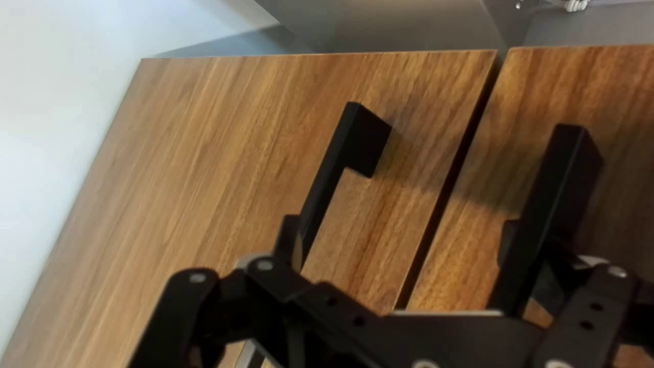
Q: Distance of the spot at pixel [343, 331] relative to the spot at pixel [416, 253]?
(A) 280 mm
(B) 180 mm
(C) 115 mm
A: C
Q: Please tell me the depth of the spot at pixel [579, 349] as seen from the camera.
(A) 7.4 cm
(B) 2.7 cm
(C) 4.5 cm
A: A
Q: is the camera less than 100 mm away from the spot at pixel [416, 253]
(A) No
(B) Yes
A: A
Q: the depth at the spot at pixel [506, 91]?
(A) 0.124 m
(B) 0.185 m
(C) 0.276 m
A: B
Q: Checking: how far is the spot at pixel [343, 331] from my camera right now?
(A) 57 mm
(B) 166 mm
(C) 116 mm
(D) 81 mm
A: D
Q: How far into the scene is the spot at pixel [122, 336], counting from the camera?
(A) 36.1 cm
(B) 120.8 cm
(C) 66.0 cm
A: A
